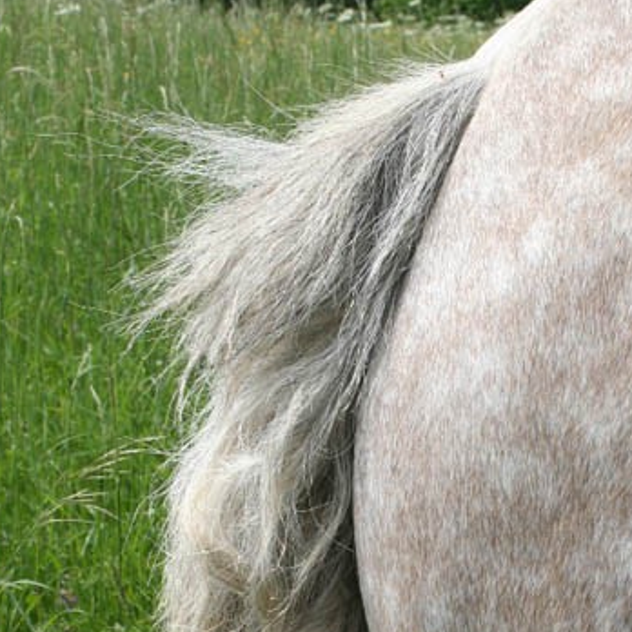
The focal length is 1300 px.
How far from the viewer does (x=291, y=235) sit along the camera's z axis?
1063 millimetres

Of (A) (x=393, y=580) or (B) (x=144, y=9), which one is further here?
(B) (x=144, y=9)

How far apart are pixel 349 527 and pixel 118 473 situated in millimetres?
1202

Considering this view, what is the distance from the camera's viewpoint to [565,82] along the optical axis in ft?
3.01

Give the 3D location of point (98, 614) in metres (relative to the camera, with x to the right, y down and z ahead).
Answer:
(-0.34, 0.47, 2.04)

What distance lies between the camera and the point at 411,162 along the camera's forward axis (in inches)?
40.4

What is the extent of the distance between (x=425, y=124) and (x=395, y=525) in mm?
317

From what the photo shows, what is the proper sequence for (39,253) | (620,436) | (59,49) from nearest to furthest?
(620,436), (39,253), (59,49)

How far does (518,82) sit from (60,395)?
5.66ft

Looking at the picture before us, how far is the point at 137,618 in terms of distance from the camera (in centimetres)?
206

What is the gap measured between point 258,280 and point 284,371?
77 millimetres

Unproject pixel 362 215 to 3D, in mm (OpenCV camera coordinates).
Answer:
(37, -81, 1044)

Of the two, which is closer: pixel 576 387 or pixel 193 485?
pixel 576 387

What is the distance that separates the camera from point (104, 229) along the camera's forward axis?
3158mm

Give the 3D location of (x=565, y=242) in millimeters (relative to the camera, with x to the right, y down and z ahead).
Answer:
(167, -49, 864)

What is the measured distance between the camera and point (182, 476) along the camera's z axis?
1152 mm

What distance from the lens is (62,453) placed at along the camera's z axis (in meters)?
2.37

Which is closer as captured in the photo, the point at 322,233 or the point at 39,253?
the point at 322,233

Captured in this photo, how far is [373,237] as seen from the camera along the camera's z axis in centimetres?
103

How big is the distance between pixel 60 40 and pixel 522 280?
3.84 m

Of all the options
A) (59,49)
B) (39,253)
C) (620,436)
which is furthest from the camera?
(59,49)

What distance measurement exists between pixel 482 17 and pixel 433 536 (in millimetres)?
12841

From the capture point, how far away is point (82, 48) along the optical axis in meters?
4.36
